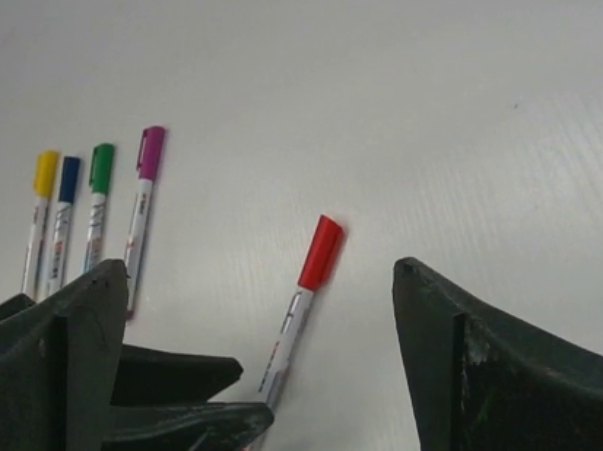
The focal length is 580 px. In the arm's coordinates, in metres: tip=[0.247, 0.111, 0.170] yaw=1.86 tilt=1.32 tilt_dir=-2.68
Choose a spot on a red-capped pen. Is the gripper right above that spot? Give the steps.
Red-capped pen: pixel (327, 240)
Going straight down, the gripper lands at: (447, 344)
Error right in the picture ≈ -0.055 m
Error up in the picture ≈ 0.060 m
Picture right, in the arm's axes = (cos(yaw), sin(yaw)) = (cos(1.86), sin(1.86)) = (-0.285, 0.958)
Picture up, in the arm's axes = (-sin(yaw), cos(yaw)) = (-0.958, -0.285)
Move = error right · picture right + error up · picture up = -0.055 · (-0.285, 0.958) + 0.060 · (-0.958, -0.285) = (-0.042, -0.070) m
Target = tip + move = (0.247, 0.111) + (-0.042, -0.070) = (0.205, 0.041) m
Length of the move = √((-0.042)² + (-0.070)²) = 0.082 m
Lined up (within 0.02 m)? 0.082 ≥ 0.02, so no
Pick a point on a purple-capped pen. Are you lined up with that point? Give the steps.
Purple-capped pen: pixel (152, 143)
Going straight down, the gripper lands at: (447, 344)
Error right in the picture ≈ -0.190 m
Error up in the picture ≈ 0.158 m
Picture right, in the arm's axes = (cos(yaw), sin(yaw)) = (cos(1.86), sin(1.86)) = (-0.285, 0.958)
Picture up, in the arm's axes = (-sin(yaw), cos(yaw)) = (-0.958, -0.285)
Move = error right · picture right + error up · picture up = -0.190 · (-0.285, 0.958) + 0.158 · (-0.958, -0.285) = (-0.097, -0.227) m
Target = tip + move = (0.247, 0.111) + (-0.097, -0.227) = (0.150, -0.116) m
Length of the move = √((-0.097)² + (-0.227)²) = 0.247 m
Lined up (within 0.02 m)? 0.247 ≥ 0.02, so no
